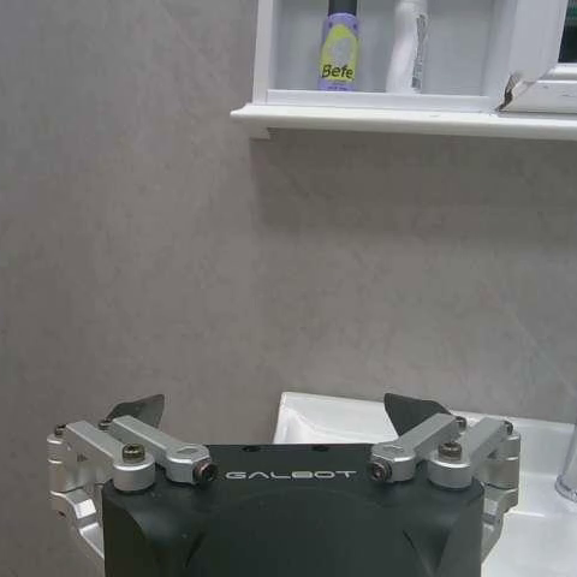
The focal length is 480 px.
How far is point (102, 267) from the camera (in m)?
0.71
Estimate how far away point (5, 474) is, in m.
0.81
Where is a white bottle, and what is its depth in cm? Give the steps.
Position in the image: (408, 60)
Endpoints: (395, 45), (424, 47)
Size in pixels = sqrt((424 - 395)^2 + (47 - 45)^2) = 29 px
Real size ≈ 3.5 cm
Depth = focal length * real size / size in pixels = 480 * 3.5 / 29 = 57.9 cm
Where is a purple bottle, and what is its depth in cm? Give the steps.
Position in the image: (338, 63)
Endpoints: (322, 43), (358, 46)
Size in pixels = sqrt((358 - 322)^2 + (46 - 43)^2) = 36 px
Real size ≈ 4.2 cm
Depth = focal length * real size / size in pixels = 480 * 4.2 / 36 = 56.0 cm
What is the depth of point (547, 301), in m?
0.62
